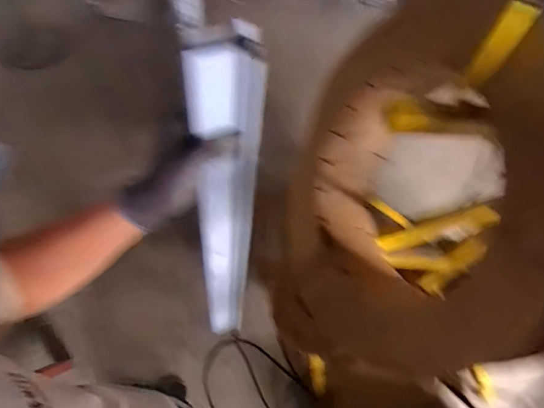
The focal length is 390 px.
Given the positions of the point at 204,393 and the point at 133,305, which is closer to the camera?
the point at 204,393

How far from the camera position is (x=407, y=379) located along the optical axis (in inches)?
51.04

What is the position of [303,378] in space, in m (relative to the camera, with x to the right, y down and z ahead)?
(0.114, 0.642, 1.436)

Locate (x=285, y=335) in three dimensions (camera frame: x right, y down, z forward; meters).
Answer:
(0.047, 0.479, 1.421)

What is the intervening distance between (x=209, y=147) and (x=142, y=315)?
1560 mm

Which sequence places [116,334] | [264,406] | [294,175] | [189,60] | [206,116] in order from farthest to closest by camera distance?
1. [116,334]
2. [264,406]
3. [294,175]
4. [206,116]
5. [189,60]

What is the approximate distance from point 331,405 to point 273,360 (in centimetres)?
26.1

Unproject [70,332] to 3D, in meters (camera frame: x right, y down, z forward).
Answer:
(-0.861, 0.551, 1.606)

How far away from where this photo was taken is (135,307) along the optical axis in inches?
67.84

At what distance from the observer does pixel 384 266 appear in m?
0.991

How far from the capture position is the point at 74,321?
1.634 meters

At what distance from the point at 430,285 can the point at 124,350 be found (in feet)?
4.073

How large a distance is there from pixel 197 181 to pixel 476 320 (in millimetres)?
1097

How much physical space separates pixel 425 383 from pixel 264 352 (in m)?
0.563

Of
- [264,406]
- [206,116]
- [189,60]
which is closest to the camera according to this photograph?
[189,60]

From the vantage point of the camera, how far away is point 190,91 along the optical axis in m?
0.313

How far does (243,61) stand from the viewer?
0.949 feet

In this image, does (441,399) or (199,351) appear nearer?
(441,399)

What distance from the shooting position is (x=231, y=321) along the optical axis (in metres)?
0.836

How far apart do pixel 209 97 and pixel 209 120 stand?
2.6cm

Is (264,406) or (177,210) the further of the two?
(264,406)

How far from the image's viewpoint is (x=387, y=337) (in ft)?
4.237

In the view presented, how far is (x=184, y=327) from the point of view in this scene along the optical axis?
1698 mm
